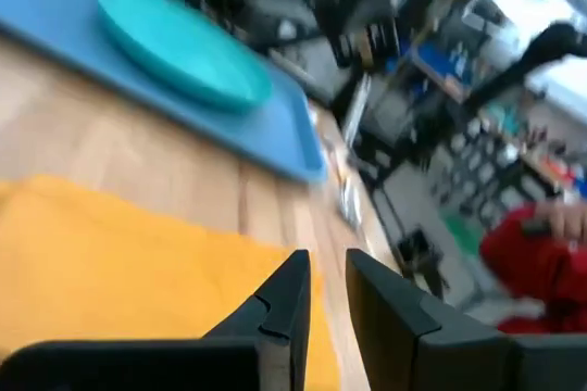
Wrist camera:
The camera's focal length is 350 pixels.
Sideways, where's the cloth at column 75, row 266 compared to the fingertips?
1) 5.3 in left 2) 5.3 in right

1) 5.3 in left

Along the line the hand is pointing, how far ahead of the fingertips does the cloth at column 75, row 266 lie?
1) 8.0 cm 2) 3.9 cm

1) 8.0 cm

